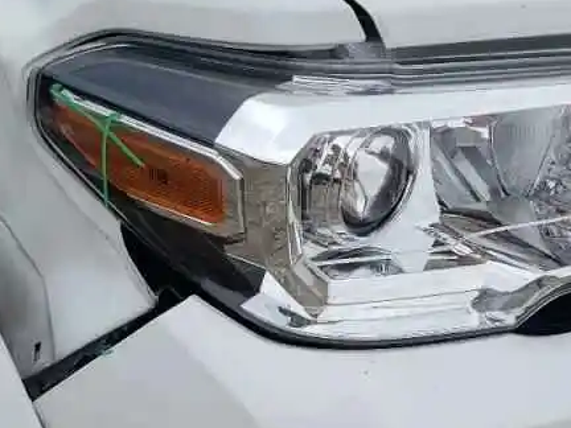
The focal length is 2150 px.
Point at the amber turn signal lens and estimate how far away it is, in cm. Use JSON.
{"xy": [143, 164], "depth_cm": 164.8}
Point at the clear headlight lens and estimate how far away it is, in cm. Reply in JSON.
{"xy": [432, 181], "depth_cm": 165.5}
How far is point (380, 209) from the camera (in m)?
1.656
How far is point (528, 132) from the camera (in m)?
1.661
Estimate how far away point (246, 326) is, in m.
1.661
